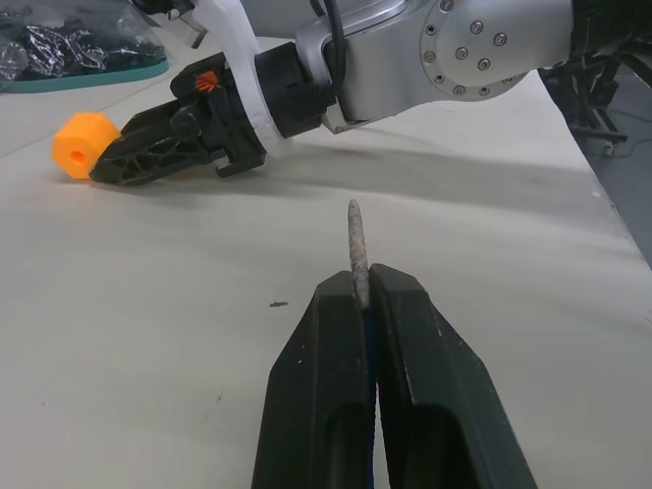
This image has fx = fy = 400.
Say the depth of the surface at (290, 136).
Approx. 22.3 cm.
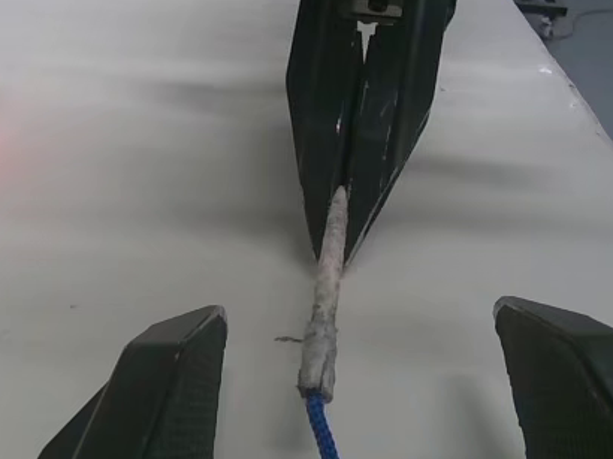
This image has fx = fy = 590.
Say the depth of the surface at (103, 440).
Approx. 6.1 cm.
